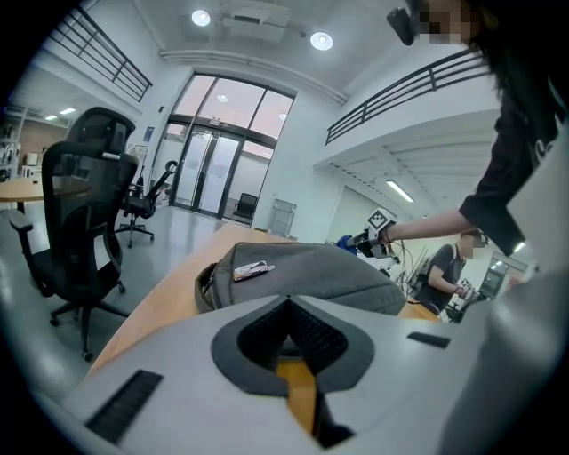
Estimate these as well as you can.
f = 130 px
Input: What's the difference between how far pixel (295, 210) is and how far pixel (253, 259) is from the camera? Answer in meters. A rough figure will do.
Output: Approximately 3.6 metres
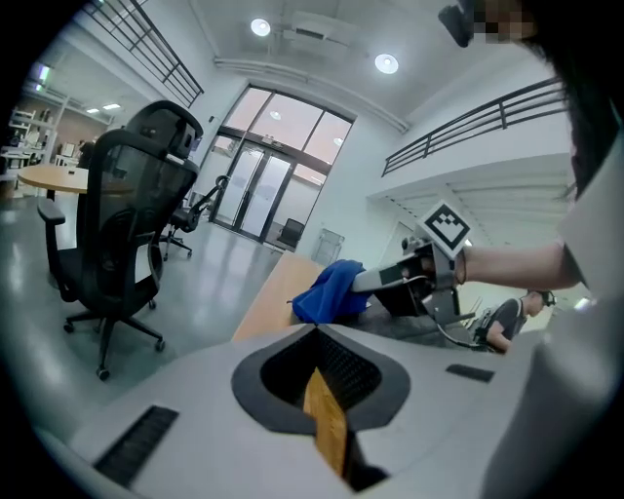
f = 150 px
Input: What's the difference between how far pixel (236, 188) is and how far pixel (418, 185) is from the camera? Answer in meters. A rough figure will do.
Output: Approximately 1.5 metres
